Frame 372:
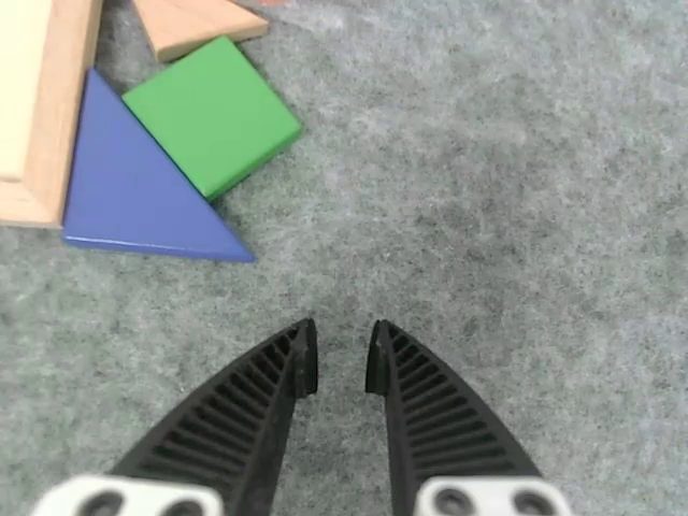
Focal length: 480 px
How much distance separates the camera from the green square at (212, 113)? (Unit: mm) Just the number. 137
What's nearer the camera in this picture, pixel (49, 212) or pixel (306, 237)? pixel (49, 212)
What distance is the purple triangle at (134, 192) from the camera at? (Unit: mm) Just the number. 128
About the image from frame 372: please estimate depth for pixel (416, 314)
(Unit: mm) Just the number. 154
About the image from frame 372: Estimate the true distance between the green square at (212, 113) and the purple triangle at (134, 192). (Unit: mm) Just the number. 31
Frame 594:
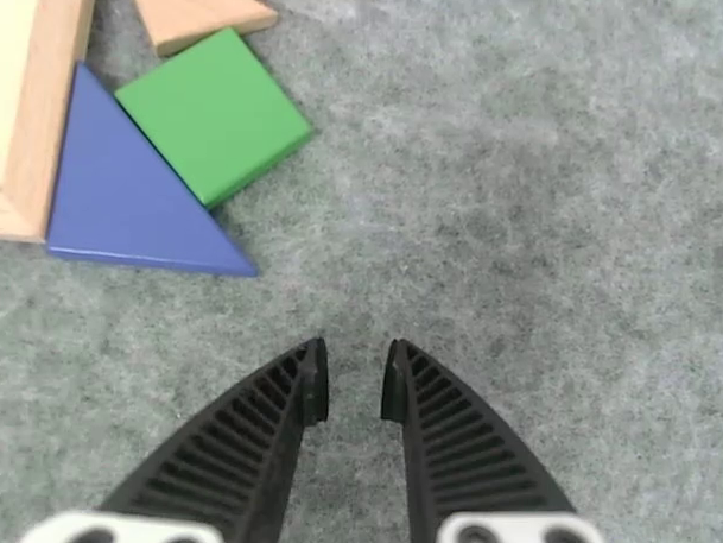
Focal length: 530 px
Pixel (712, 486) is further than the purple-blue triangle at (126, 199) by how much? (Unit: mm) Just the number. 39
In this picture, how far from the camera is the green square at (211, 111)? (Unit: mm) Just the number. 138
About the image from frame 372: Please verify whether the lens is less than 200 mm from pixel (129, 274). Yes
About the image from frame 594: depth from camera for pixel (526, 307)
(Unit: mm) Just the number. 160
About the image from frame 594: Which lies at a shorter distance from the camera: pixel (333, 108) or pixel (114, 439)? pixel (114, 439)
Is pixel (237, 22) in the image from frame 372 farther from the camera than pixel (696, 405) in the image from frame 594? No
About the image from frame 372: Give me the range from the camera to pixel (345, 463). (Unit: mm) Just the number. 140
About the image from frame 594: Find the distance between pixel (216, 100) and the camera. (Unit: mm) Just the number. 138
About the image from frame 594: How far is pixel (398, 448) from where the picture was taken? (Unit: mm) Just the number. 145
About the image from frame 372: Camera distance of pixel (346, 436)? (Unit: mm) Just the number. 142
